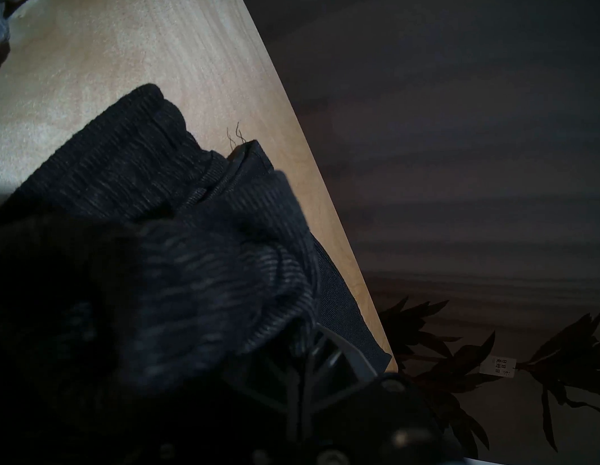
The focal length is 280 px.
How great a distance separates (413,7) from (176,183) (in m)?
0.654

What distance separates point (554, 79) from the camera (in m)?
0.471

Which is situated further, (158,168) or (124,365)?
(158,168)

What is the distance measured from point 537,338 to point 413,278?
0.608 metres

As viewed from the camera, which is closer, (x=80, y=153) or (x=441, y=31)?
(x=80, y=153)

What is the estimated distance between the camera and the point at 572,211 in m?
0.640

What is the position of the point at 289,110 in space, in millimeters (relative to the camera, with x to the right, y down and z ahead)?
(-9, -109, 244)

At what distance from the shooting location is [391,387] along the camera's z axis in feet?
0.228

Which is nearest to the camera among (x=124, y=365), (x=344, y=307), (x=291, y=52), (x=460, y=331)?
(x=124, y=365)

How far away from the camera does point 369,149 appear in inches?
31.34

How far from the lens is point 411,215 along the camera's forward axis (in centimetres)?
89.8

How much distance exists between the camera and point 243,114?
0.198 meters

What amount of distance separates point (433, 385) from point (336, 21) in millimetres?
1241

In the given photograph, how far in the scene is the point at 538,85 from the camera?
0.500 metres

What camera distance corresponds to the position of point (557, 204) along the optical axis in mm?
654

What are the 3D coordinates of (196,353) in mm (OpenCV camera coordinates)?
(-29, 33, 72)

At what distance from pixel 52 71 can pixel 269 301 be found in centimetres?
13.8

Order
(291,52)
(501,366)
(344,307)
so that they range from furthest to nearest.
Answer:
(501,366), (291,52), (344,307)

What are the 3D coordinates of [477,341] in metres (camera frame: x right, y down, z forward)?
(0.713, 0.432, 0.999)

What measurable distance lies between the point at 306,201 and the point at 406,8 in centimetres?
55.6

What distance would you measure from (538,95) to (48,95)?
2.624ft

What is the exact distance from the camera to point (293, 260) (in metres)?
0.096

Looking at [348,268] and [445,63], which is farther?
[445,63]
